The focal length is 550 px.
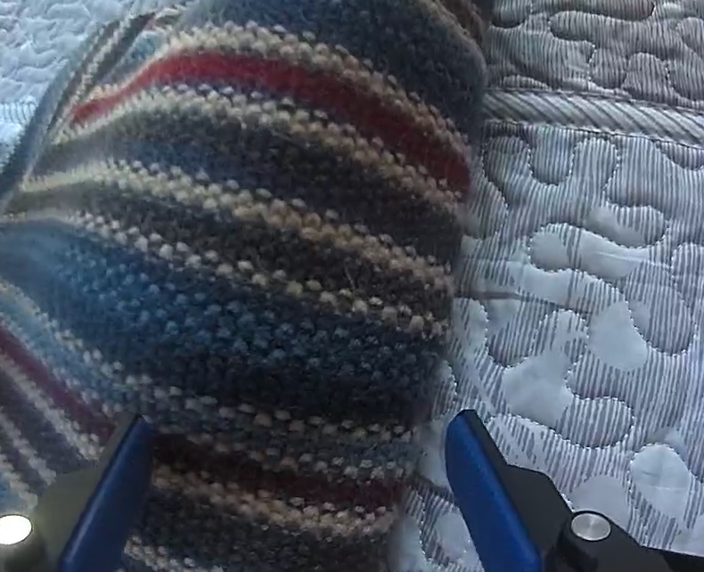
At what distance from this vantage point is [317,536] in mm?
130

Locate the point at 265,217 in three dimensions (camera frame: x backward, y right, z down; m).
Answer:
(-0.129, -0.021, -0.016)

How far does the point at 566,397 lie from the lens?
0.163 meters

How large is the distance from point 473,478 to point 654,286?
0.108 m

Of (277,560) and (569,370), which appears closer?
(277,560)

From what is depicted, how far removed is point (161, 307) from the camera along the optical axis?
127mm

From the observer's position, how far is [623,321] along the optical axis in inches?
6.46

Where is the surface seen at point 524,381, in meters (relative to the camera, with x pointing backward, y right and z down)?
(-0.170, 0.056, 0.031)

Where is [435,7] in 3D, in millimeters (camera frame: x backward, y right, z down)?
(-152, 27, -86)

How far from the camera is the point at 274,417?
129 millimetres

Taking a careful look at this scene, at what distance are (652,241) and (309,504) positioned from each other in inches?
5.49

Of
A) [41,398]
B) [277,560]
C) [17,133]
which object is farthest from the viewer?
[17,133]

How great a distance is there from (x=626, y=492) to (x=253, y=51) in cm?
16.9

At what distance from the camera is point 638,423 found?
152 mm

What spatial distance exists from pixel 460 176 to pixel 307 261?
0.062 m

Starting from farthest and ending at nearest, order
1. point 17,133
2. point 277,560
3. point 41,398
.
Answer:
point 17,133 > point 41,398 > point 277,560

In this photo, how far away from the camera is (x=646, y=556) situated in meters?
0.067

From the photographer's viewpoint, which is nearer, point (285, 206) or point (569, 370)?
point (285, 206)

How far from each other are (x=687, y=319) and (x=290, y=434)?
13.2 cm

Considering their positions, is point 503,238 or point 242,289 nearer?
point 242,289

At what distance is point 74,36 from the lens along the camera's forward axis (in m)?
0.343

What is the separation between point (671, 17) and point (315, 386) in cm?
20.4

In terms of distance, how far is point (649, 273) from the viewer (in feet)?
0.541
